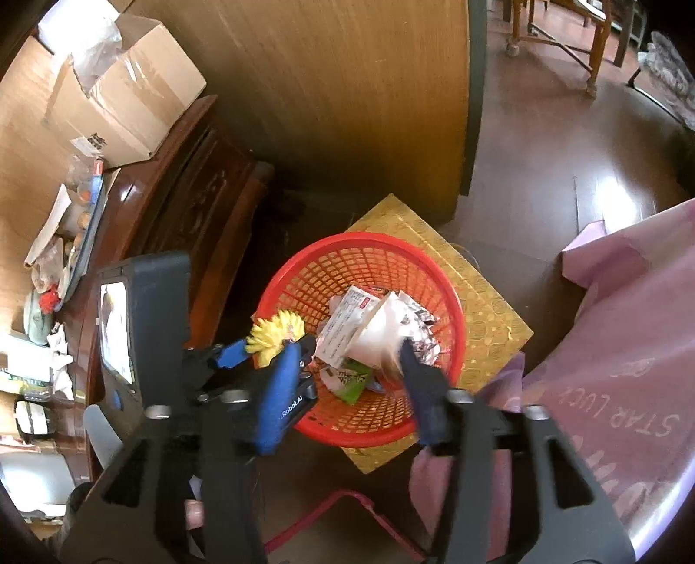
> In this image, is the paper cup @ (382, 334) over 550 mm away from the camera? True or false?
false
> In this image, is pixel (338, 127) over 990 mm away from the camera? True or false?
false
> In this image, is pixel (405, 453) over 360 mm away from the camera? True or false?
true
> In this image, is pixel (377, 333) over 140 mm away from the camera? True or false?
true
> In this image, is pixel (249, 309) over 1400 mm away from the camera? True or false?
false
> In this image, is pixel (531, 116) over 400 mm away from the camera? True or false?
true
